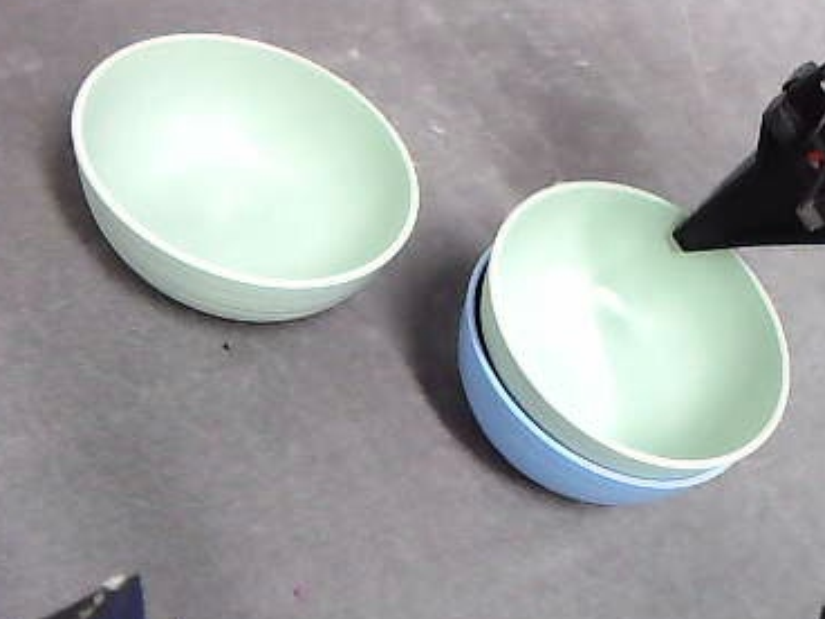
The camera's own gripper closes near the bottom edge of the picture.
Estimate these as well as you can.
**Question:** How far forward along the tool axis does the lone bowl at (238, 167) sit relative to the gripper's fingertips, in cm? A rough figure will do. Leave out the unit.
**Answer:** 36

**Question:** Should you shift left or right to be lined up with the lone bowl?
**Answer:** left

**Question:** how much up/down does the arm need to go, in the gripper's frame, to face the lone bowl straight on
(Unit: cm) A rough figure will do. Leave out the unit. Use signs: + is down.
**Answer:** -1

